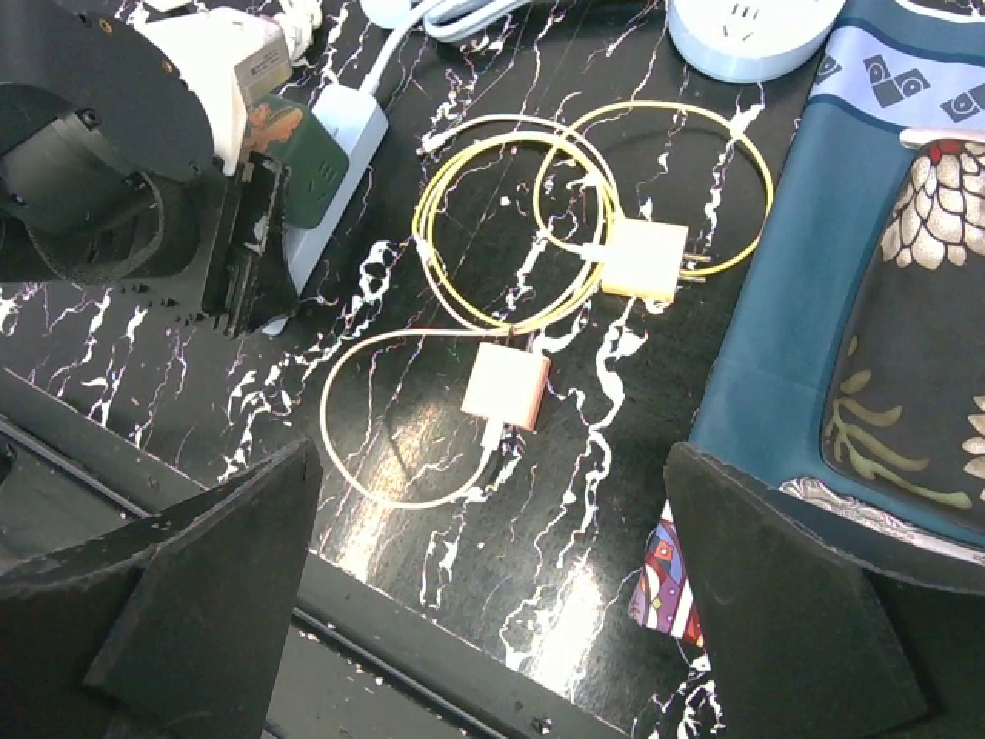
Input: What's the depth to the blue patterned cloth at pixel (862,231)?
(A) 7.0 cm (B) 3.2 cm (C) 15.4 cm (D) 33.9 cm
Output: D
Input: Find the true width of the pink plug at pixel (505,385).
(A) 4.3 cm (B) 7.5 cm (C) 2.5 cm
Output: A
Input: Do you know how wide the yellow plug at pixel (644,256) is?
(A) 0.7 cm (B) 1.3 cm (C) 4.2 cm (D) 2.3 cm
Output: C
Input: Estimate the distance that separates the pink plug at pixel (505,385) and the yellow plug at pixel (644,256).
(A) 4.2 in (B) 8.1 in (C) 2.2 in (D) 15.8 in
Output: A
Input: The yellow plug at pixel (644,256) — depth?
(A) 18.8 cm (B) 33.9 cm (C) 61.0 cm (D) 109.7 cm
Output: B
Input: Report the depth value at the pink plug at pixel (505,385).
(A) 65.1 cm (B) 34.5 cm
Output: B
